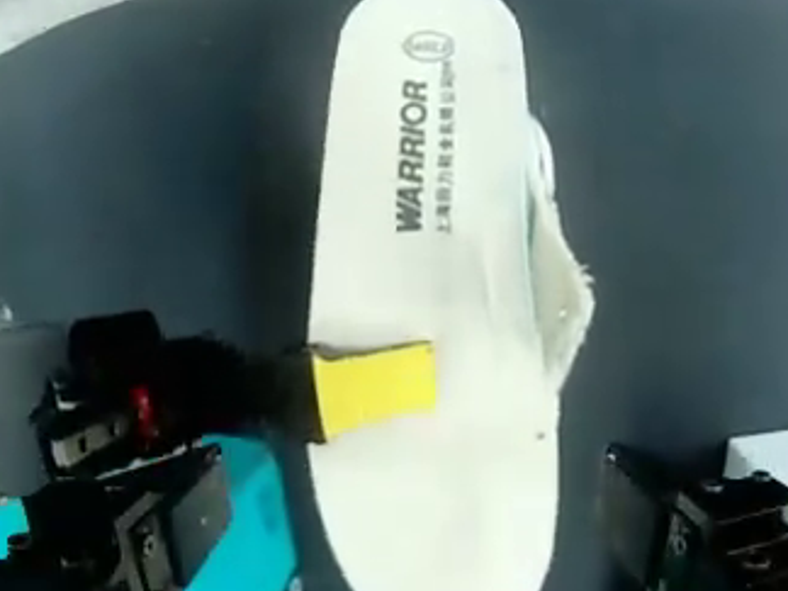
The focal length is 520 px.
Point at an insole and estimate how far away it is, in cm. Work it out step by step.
Pixel: (436, 504)
Edge pixels: (312, 314), (536, 314)
Size in the image = 536 - 312 = 224 px
Real size ~ 7.1 cm
Distance from the camera = focal length * real size / size in the image = 520 * 7.1 / 224 = 16.5 cm
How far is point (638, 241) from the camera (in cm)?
31.4
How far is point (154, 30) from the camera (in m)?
0.349
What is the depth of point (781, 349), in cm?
30.5
